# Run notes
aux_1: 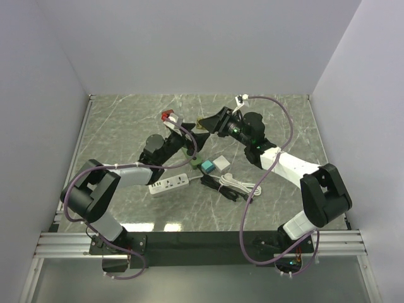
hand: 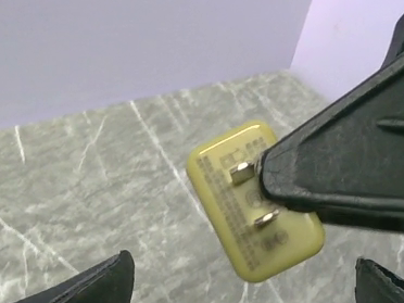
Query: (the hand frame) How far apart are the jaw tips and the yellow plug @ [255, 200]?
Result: 0.043 m
